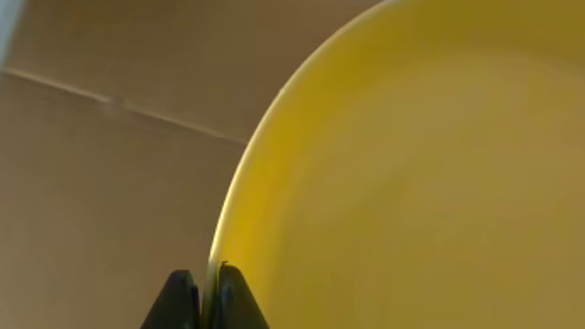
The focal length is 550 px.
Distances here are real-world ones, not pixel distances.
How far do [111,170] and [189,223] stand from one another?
0.106 metres

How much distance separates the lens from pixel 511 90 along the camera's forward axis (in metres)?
0.157

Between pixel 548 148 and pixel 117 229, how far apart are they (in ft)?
1.675

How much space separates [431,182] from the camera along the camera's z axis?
154 millimetres

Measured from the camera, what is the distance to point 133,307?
588mm

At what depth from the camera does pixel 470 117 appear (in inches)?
6.10

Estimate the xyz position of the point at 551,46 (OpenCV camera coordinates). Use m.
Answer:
(0.067, -0.032, 0.156)

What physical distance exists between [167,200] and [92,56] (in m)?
0.191

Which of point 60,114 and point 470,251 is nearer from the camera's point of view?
point 470,251

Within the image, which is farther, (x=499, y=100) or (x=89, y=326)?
(x=89, y=326)

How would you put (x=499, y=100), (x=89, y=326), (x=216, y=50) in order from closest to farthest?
(x=499, y=100) → (x=89, y=326) → (x=216, y=50)

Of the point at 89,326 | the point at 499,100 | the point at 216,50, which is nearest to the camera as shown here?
the point at 499,100

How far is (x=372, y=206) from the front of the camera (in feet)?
0.482

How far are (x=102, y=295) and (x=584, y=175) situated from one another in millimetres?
526

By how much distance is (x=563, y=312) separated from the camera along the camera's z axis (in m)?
0.164

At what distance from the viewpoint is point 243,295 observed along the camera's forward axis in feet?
0.283

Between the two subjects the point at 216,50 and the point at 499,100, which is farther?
the point at 216,50

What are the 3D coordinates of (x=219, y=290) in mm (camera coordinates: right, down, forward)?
(-12, 20, 90)

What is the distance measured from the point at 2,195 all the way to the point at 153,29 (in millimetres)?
258

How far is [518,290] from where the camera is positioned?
0.163 m

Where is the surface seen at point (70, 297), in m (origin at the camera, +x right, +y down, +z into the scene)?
(-0.241, 0.145, 0.580)

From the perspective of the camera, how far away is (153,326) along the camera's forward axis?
77 mm

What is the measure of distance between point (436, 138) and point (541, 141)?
0.031 m
